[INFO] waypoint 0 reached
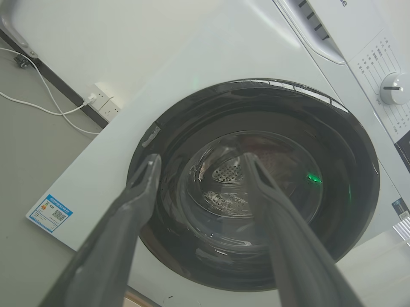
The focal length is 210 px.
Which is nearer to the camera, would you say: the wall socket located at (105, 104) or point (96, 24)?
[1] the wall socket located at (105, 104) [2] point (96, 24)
[2] point (96, 24)
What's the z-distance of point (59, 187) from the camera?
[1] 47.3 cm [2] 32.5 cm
[1] 47.3 cm
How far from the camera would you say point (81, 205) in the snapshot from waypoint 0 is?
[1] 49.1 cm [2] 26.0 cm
[1] 49.1 cm
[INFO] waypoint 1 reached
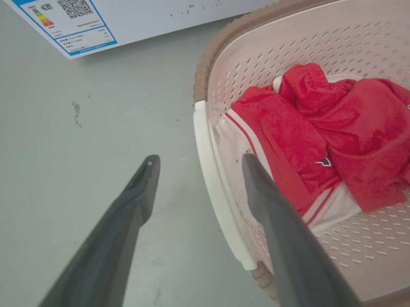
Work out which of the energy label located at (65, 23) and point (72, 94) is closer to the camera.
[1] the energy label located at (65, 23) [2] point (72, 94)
[1] the energy label located at (65, 23)
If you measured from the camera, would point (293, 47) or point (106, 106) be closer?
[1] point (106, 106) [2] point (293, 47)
[2] point (293, 47)
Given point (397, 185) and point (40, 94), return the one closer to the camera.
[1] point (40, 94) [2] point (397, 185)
[2] point (397, 185)
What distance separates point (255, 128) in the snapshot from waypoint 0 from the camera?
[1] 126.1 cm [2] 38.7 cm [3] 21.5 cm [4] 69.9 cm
[2] 38.7 cm
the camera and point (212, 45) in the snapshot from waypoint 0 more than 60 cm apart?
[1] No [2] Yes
[1] No
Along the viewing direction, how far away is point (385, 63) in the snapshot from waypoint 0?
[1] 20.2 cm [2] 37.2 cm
[2] 37.2 cm
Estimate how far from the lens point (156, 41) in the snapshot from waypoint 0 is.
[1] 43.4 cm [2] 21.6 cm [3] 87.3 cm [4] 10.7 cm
[3] 87.3 cm
